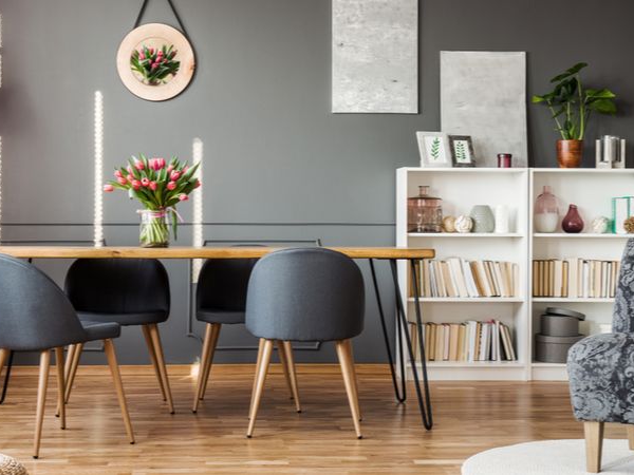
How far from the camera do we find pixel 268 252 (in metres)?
3.53

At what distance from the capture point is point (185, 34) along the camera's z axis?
16.8 ft

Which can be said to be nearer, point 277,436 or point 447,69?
point 277,436

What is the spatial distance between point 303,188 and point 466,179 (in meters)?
0.98

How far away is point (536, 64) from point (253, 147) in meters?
1.79

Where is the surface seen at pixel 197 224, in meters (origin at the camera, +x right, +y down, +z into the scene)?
(-0.71, -0.08, 5.11)

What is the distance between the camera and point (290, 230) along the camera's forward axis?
5.18 m

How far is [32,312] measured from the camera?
316 cm

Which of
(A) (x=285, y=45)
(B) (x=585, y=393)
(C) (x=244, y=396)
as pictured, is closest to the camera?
(B) (x=585, y=393)

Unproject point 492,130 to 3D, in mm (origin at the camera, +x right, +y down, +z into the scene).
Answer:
(1054, -643, 5242)

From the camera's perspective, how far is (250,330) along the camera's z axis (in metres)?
3.56

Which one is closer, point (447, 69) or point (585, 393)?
point (585, 393)

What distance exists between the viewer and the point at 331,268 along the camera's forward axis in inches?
134

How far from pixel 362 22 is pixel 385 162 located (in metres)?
0.84

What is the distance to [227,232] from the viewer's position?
513cm

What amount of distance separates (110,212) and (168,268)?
18.7 inches

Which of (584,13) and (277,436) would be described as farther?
(584,13)

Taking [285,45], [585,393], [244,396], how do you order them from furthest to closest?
[285,45]
[244,396]
[585,393]

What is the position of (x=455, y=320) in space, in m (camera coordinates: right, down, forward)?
(0.83, 0.50, 5.24)

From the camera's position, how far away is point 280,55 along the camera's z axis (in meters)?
5.19

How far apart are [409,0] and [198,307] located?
7.58ft

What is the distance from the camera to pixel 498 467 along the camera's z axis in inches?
120

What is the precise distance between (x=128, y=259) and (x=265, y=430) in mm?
1238
